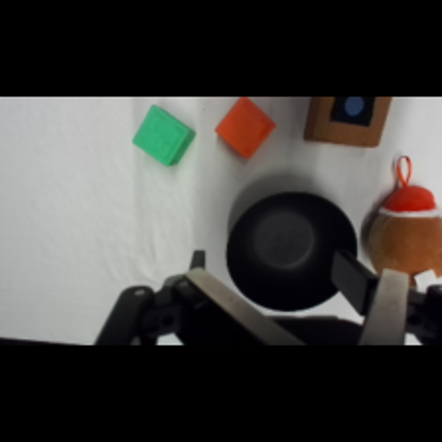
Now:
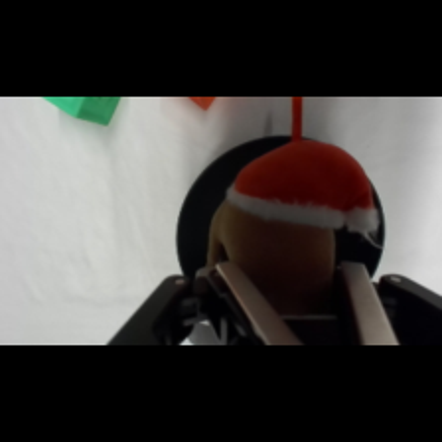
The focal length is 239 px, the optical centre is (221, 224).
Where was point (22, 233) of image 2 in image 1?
[110, 232]
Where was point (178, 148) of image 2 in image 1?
[224, 182]
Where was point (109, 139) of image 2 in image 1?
[177, 173]
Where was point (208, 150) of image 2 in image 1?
[244, 184]
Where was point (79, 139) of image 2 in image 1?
[157, 171]
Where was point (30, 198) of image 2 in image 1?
[118, 208]
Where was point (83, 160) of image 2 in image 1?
[158, 186]
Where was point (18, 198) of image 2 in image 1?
[110, 208]
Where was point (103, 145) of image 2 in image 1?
[173, 176]
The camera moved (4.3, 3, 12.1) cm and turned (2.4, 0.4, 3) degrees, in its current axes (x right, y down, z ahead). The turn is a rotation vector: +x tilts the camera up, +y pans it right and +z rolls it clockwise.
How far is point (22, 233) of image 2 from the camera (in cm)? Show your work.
In image 1: (110, 232)
Lens distortion: small
With the camera's turn undone = (110, 232) rotated by (-2.4, -0.4, -3) degrees = (108, 248)
Shift in x = 108 - 22 = 86 px
Pixels from centre = 108 - 221 = -113 px
Depth = (focal length · move right - pixels from centre · move ahead) / shift = (239 · 4.3 - (-113) · 12.1) / 86 = (1027.7 - (-1367.3)) / 86 = 2395 / 86 = 27.8 cm
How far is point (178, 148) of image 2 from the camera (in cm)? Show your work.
In image 1: (224, 182)
Lens distortion: small
With the camera's turn undone = (224, 182) rotated by (-2.4, -0.4, -3) degrees = (220, 192)
Shift in y = 192 - 148 = 44 px
Pixels from centre = 192 - 224 = -32 px
Depth = (focal length · move down - pixels from centre · move ahead) / shift = (239 · 3 - (-32) · 12.1) / 44 = (717 - (-387.2)) / 44 = 1104.2 / 44 = 25.1 cm
